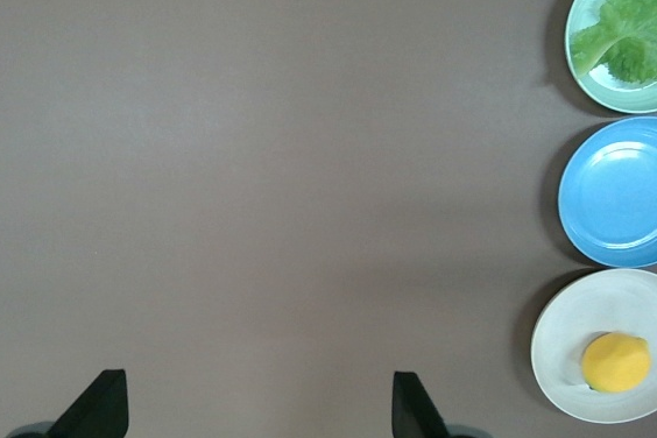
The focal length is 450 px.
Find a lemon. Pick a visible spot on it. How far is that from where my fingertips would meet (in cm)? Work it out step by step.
Where the fingertips would meet: pixel (259, 397), depth ≈ 16.4 cm
Lemon: pixel (616, 361), depth ≈ 59.0 cm
Ahead = object depth − fingertip depth = 59.0 − 16.4 = 42.6 cm
Right of the fingertips ≈ 44.4 cm
Down from the fingertips ≈ 11.6 cm
Total distance = √(ahead² + right² + down²) = √(42.6² + 44.4² + 11.6²) = 62.6 cm
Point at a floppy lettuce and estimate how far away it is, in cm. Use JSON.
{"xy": [622, 41], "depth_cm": 55.6}
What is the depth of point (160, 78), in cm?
59.5
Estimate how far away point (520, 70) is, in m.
0.58
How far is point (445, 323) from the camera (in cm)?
64.0
